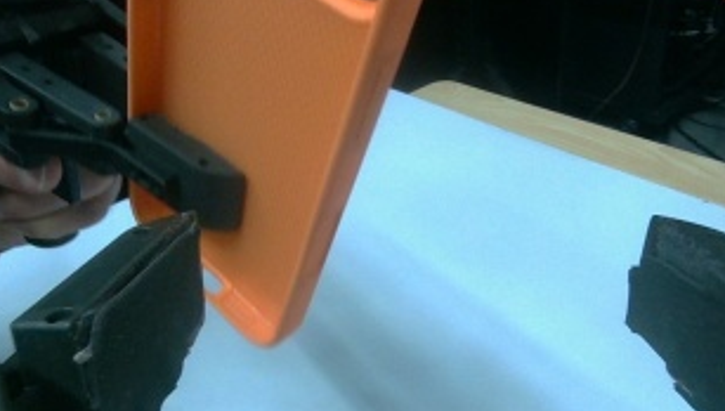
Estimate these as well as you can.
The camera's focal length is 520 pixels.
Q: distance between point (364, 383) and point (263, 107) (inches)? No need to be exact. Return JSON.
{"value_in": 9}
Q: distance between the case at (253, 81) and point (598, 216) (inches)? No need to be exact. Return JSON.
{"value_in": 14}
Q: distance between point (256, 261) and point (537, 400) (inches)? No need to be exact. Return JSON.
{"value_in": 8}
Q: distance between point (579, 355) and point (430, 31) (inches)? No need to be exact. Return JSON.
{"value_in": 55}
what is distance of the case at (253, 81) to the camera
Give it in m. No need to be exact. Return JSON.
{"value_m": 0.13}
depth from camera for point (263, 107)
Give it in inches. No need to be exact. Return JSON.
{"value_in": 5}
